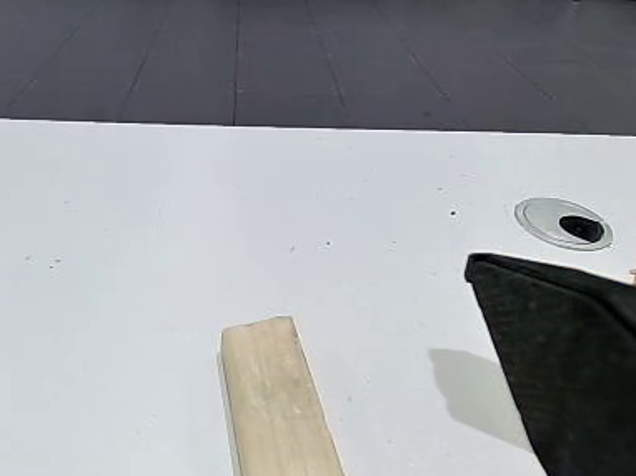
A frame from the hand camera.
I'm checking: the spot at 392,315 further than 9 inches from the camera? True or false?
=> True.
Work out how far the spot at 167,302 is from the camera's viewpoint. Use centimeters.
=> About 28.4 centimeters from the camera.
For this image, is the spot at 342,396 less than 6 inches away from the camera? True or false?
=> False.
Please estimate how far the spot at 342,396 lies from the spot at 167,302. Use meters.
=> 0.116 meters
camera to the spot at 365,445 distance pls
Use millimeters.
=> Close to 219 millimeters.
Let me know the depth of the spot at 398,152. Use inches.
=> The spot at 398,152 sits about 18.2 inches away.
